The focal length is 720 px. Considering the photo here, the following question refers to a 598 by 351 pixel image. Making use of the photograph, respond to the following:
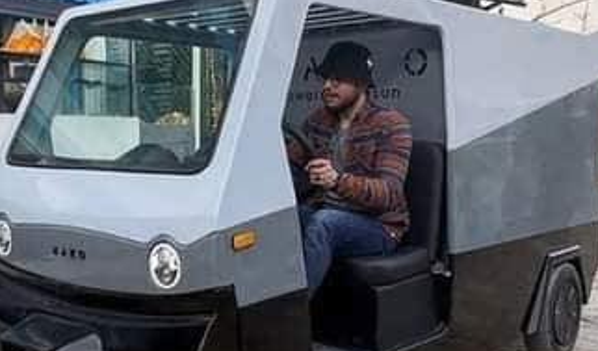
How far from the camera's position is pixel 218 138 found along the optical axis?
2466 millimetres

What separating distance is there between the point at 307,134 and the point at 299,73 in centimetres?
59

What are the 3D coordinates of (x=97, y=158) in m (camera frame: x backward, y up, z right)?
(-2.86, 0.07, -0.78)

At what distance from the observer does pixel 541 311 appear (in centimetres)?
409

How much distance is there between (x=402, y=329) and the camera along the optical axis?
3197 millimetres

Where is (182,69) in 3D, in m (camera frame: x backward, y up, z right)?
(-3.08, 0.45, -0.49)

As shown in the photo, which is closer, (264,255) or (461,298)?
(264,255)

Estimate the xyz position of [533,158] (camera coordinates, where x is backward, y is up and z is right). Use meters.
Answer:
(-3.86, 0.09, 1.27)

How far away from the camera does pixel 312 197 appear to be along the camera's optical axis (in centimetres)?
347

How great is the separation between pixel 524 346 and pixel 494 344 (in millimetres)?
721

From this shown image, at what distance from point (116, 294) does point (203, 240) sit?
38 centimetres

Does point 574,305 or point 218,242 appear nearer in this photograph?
point 218,242

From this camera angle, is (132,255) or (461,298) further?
(461,298)

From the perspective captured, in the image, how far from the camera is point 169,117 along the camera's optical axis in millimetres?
2845

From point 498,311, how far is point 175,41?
2.12 meters

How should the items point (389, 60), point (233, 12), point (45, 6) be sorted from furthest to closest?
point (45, 6)
point (389, 60)
point (233, 12)

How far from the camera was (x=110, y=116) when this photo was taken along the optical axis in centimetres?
304

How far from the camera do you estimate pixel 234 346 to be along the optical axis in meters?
2.38

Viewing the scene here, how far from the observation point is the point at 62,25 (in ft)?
10.9

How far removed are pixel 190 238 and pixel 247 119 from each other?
443 millimetres

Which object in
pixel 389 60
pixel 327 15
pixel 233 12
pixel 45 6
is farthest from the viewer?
pixel 45 6

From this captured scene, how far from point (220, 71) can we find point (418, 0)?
1.02 m

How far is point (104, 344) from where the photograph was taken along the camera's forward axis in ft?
7.93
